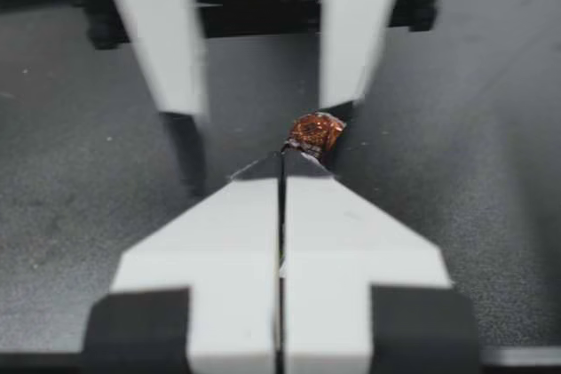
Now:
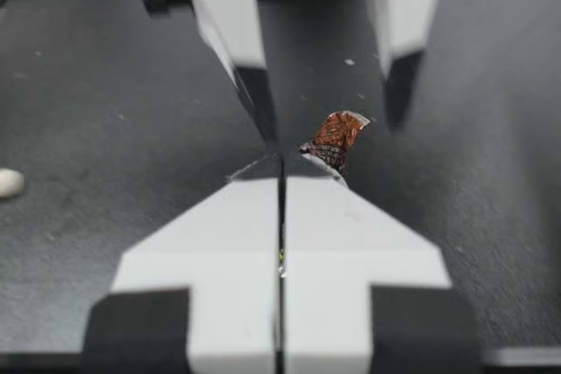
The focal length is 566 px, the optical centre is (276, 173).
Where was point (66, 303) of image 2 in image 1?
[49, 336]
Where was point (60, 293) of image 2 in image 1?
[44, 325]
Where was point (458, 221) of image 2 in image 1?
[454, 250]
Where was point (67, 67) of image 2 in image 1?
[54, 86]
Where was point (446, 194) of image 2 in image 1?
[442, 220]
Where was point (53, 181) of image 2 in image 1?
[38, 206]
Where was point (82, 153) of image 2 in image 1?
[69, 176]
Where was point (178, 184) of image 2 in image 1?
[166, 209]
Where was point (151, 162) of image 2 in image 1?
[138, 186]
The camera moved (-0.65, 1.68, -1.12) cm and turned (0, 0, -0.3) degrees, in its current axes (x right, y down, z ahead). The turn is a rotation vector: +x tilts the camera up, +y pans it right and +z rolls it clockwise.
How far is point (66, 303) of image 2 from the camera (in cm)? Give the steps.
Match in image 1: (49, 336)
Lens distortion: small
Corrected for the turn = (49, 336) rotated by (0, 0, 0.3) degrees = (48, 335)
Parallax in y = 335 - 303 = 32 px
Pixels from centre = 335 - 173 = 162 px
Depth = (focal length · move down - pixels from centre · move ahead) / parallax = (566 · 1.68 - 162 · (-1.12)) / 32 = (950.88 - (-181.44)) / 32 = 1132.32 / 32 = 35.4 cm
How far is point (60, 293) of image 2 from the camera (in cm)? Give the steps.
Match in image 1: (44, 325)
Lens distortion: small
Corrected for the turn = (44, 325) rotated by (0, 0, 0.3) degrees = (43, 324)
Parallax in y = 324 - 293 = 31 px
Pixels from centre = 324 - 173 = 151 px
Depth = (focal length · move down - pixels from centre · move ahead) / parallax = (566 · 1.68 - 151 · (-1.12)) / 31 = (950.88 - (-169.12)) / 31 = 1120 / 31 = 36.1 cm
